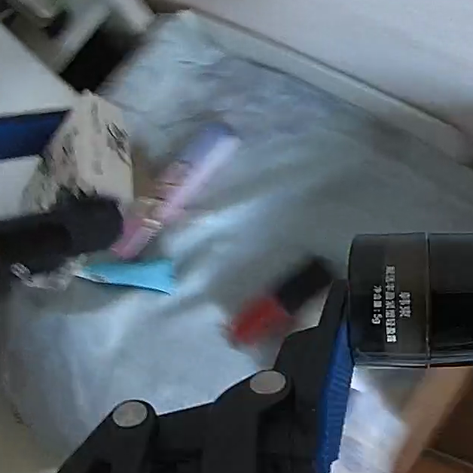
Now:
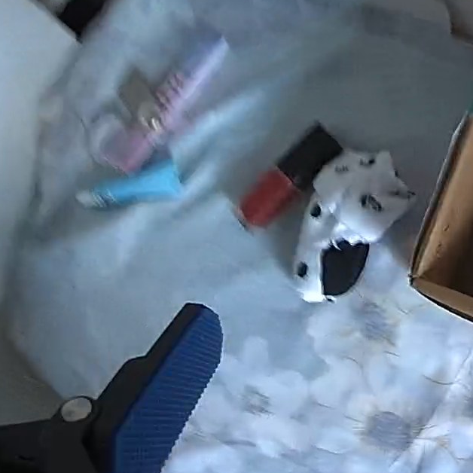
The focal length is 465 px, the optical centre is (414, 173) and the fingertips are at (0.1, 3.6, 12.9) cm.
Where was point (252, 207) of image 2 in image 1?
[241, 323]
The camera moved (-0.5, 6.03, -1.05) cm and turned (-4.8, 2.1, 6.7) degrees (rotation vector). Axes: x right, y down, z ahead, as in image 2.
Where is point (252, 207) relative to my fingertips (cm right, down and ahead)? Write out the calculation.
Same point in image 1: (241, 323)
Lens distortion: too large to triangulate
Estimated depth ≈ 26.3 cm
Right of the camera ≈ -9.6 cm
Down from the camera ≈ 2.0 cm
From the fingertips = (right, down, depth) - fingertips = (-9.6, 2.0, 26.3) - (0.1, 3.6, 12.9) = (-9.7, -1.6, 13.4) cm
Between the fingers? no
